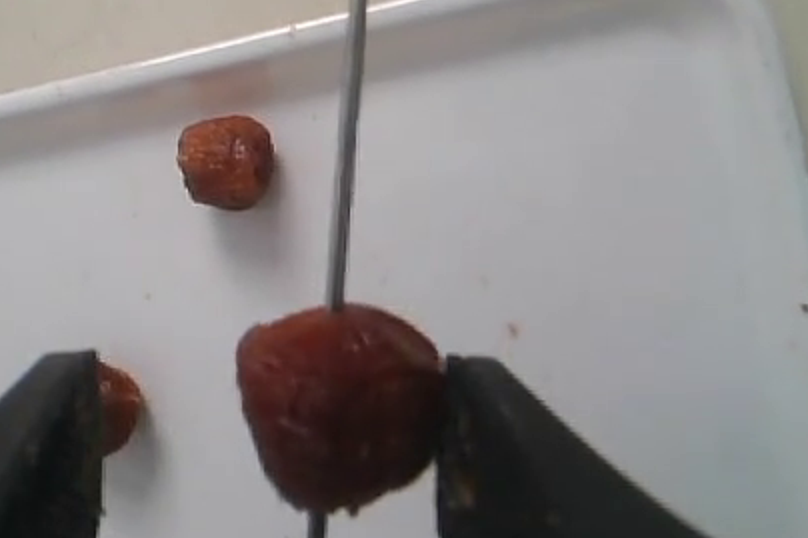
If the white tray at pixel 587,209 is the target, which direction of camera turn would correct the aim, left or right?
Right
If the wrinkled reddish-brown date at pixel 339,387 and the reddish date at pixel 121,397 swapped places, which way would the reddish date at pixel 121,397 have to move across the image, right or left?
Right
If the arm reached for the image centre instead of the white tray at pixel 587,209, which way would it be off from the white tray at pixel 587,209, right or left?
Left
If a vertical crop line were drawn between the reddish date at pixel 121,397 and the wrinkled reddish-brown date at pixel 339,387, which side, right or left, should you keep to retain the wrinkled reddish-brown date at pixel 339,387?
Right
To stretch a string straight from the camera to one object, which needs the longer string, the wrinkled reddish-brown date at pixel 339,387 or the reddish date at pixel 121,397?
The reddish date
